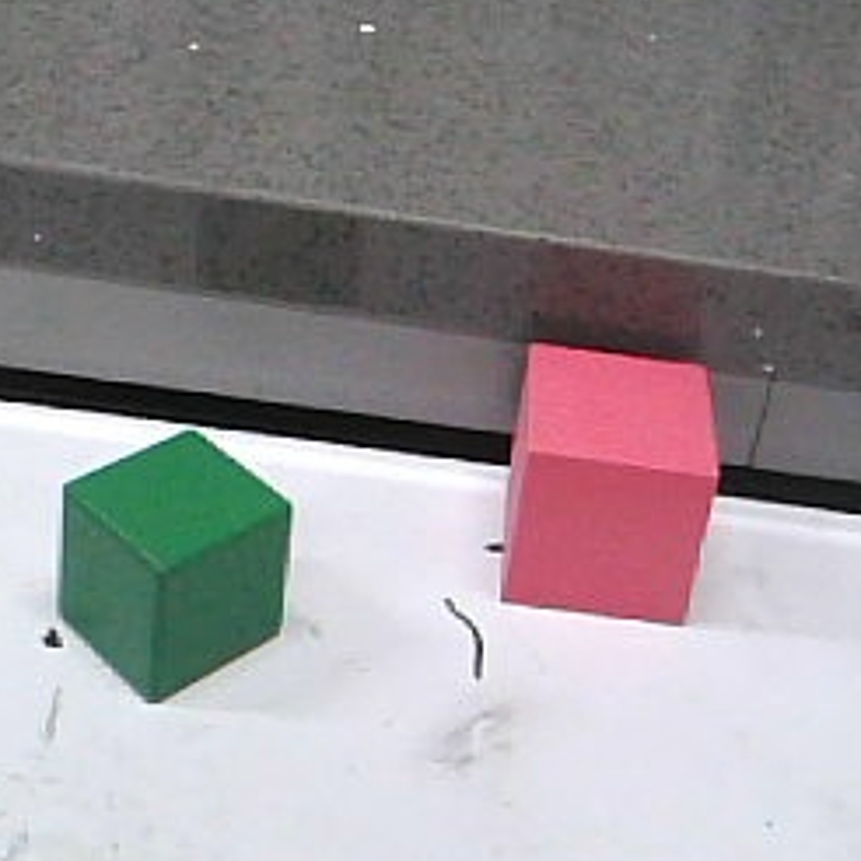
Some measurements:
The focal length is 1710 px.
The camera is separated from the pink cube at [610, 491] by 21 inches.
